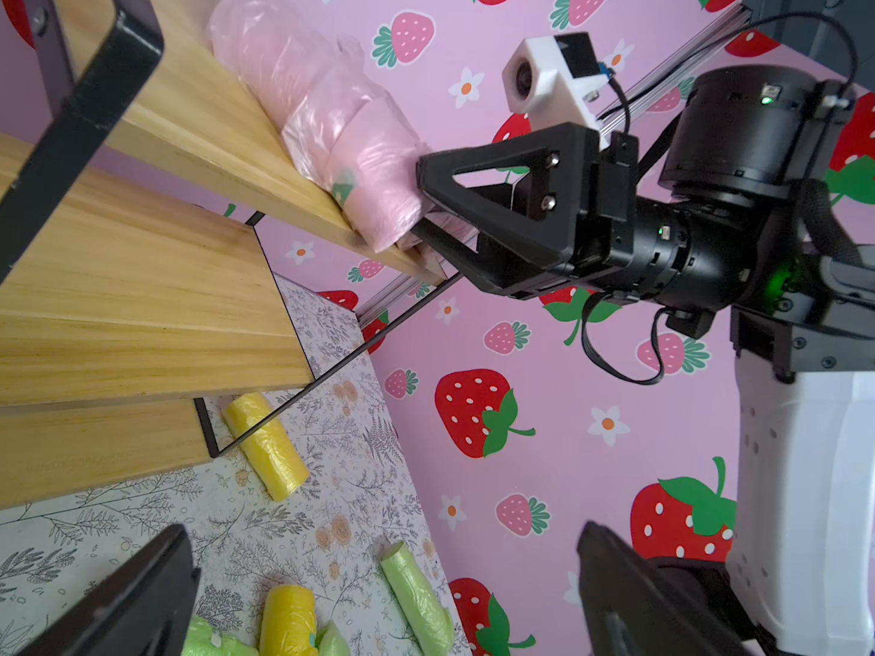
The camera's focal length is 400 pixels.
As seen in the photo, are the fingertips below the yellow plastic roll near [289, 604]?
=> no
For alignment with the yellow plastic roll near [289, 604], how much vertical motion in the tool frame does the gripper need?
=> down: 34.8 centimetres
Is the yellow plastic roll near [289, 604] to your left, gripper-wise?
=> yes
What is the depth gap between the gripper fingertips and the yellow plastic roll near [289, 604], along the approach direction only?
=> 17.7 centimetres
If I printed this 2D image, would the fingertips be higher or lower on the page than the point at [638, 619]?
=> higher
